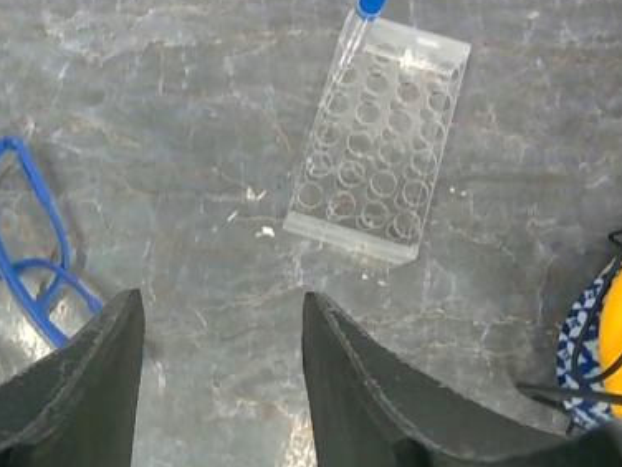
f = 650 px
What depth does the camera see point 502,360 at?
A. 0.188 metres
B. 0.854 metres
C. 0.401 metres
C.

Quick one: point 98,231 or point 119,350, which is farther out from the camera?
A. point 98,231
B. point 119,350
A.

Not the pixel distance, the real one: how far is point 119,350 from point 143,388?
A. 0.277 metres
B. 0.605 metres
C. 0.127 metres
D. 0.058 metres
A.

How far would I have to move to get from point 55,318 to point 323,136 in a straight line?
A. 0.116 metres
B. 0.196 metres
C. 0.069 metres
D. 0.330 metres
B.

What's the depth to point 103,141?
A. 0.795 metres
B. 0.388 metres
B.

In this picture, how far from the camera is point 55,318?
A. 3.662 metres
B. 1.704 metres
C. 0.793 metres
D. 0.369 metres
D.

